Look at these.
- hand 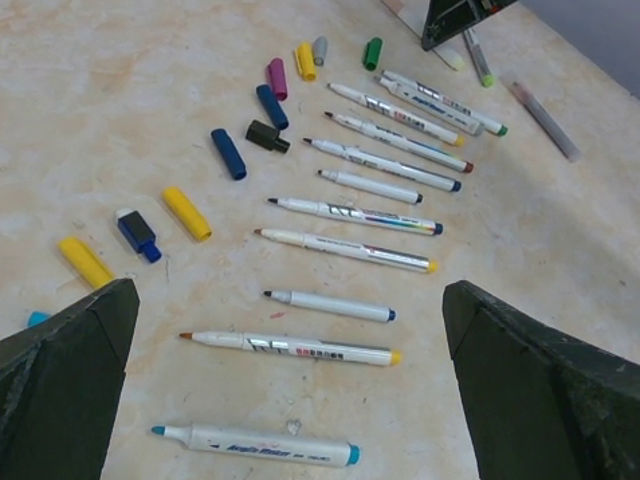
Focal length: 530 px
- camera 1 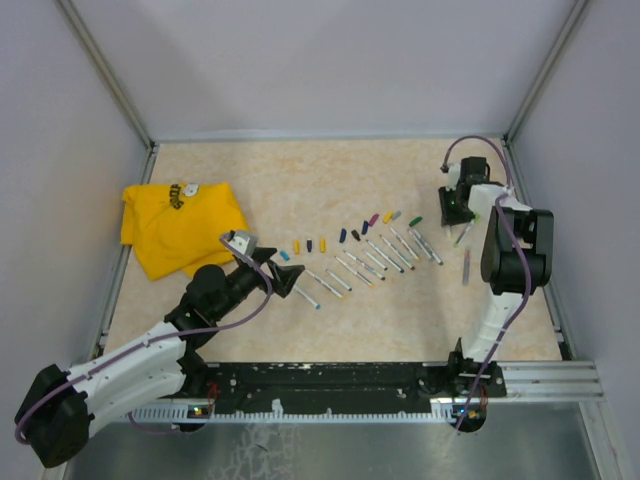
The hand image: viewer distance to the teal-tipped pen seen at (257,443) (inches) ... 10.8
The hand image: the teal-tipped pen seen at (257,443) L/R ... left
